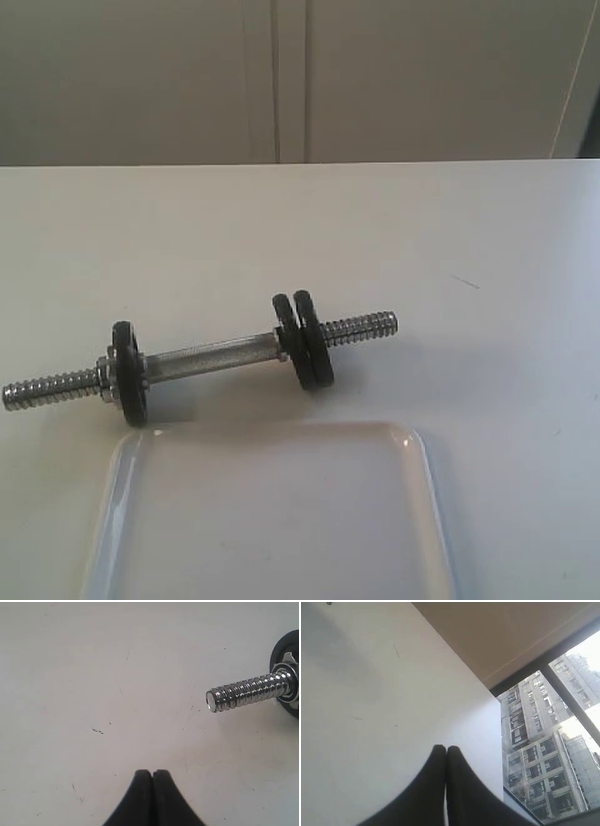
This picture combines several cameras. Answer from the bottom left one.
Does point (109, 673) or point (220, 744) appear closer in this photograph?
point (220, 744)

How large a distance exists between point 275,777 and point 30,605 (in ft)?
1.640

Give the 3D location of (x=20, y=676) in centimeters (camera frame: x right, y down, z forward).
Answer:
(-16.8, -4.9, 39.4)

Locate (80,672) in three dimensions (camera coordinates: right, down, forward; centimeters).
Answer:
(-9.0, -5.4, 39.6)

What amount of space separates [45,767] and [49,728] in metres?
0.052

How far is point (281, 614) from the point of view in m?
0.500

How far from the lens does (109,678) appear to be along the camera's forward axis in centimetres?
38.5

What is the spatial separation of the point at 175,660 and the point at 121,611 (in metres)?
0.175

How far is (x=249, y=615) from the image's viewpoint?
0.501 metres

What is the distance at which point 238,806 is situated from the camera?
248mm

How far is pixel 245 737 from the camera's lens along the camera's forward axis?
30.5cm

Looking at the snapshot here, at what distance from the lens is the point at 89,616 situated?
0.514 metres

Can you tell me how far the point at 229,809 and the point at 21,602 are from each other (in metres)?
0.521

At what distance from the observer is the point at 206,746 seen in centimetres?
29.8

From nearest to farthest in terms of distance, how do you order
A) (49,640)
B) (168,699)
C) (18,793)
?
(18,793) < (168,699) < (49,640)

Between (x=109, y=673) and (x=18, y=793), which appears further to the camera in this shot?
(x=109, y=673)

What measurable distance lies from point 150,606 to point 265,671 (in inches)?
9.77

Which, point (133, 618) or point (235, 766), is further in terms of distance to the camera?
point (133, 618)

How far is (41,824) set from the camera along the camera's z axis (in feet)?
0.788

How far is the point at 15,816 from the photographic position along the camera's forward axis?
0.806ft

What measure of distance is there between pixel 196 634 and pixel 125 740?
9.26 inches

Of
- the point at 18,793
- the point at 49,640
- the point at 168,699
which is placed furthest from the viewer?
the point at 49,640

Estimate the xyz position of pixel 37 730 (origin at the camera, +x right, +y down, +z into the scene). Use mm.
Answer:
(-118, 17, 321)
